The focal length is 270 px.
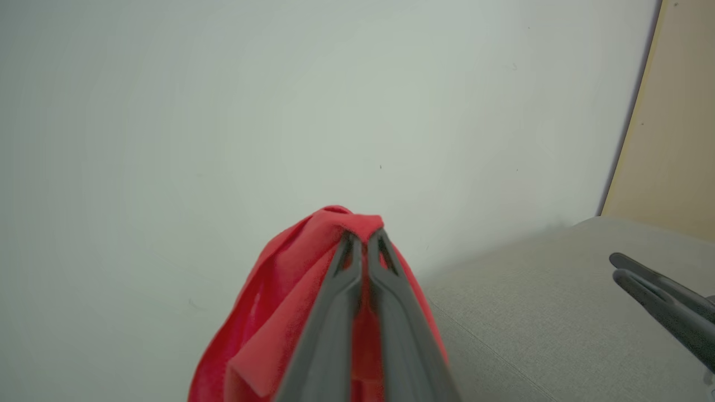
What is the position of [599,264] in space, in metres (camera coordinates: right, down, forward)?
(0.615, 0.132, 0.669)

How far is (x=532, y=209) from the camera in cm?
104.2

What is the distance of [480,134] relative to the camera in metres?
0.76

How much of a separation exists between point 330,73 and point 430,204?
0.42 m

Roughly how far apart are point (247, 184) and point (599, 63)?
1.34m

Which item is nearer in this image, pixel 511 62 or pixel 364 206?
pixel 364 206

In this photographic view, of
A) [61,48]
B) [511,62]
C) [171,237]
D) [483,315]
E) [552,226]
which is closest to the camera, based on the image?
[61,48]

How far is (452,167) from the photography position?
2.445 ft

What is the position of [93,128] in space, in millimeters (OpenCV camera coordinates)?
(-366, -118, 360)

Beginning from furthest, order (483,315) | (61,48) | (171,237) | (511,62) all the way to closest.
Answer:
(511,62) → (483,315) → (171,237) → (61,48)

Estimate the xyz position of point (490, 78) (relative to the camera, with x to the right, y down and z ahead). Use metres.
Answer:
(0.352, -0.359, 0.713)

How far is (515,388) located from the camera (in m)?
0.43

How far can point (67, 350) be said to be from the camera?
41.3cm

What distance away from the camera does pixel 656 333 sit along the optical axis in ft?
1.49

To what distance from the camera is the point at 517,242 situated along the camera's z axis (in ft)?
3.48

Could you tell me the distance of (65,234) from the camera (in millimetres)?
375

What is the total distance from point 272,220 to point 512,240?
0.91 meters

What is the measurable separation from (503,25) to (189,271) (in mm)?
917

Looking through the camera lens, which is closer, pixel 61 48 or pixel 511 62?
pixel 61 48

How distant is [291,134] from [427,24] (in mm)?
382

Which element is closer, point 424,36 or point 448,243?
point 424,36

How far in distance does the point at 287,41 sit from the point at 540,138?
0.89 m

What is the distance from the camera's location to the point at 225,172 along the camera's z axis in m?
0.47
